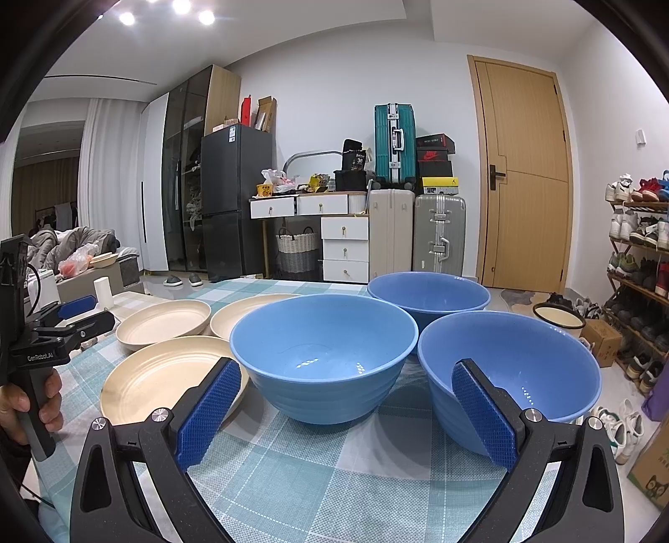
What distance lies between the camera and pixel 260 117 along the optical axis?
2254mm

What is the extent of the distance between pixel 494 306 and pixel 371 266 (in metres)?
1.019

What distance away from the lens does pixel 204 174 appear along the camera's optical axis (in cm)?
216.2

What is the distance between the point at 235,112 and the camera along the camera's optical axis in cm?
233.0

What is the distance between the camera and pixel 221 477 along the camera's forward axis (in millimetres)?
154

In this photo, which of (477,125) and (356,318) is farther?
(477,125)

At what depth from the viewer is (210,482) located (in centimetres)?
14.6

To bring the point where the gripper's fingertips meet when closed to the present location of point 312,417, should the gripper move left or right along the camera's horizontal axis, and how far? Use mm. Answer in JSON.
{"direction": "left", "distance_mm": 30}

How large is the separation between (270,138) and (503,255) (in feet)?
8.557

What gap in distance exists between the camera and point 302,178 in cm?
235.1

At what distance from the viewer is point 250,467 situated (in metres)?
0.171

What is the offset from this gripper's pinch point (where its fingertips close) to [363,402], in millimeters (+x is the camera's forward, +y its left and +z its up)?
(65, -13, -57)

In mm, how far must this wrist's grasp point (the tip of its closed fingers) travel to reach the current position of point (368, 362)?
171

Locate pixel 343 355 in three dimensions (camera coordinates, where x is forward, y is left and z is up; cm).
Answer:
(31.5, 0.5, -8.6)

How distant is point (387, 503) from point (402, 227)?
1.779 metres

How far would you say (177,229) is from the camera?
2621 mm

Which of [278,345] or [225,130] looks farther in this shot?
[225,130]

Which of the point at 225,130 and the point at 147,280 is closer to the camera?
the point at 225,130

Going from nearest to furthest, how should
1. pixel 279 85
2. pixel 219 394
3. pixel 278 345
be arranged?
pixel 219 394 < pixel 278 345 < pixel 279 85

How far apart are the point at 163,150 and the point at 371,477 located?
3824 mm

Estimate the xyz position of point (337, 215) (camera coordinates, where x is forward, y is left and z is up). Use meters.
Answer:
(1.922, 0.070, 0.555)

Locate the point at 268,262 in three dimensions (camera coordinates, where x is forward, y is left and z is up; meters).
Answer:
(2.396, 0.755, 0.236)

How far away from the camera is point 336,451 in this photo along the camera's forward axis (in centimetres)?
19.6

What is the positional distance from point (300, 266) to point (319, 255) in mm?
202

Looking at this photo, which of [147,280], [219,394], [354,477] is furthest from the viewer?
[147,280]

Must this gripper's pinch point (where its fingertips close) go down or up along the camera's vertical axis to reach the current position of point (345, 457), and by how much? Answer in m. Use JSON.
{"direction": "down", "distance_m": 0.113}

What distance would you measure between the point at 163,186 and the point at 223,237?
1470mm
